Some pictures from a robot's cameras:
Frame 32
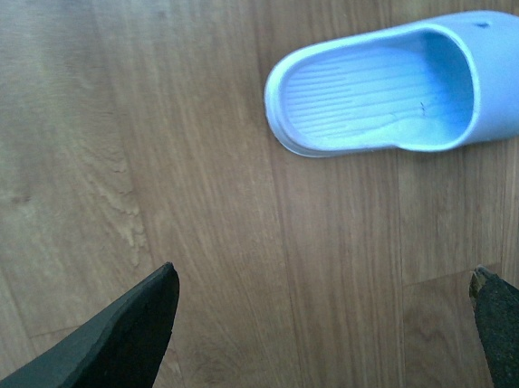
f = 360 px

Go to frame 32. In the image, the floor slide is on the right.
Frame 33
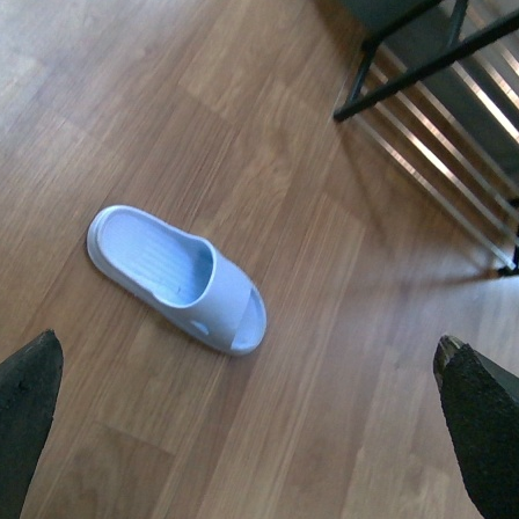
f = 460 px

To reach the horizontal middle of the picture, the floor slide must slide right.
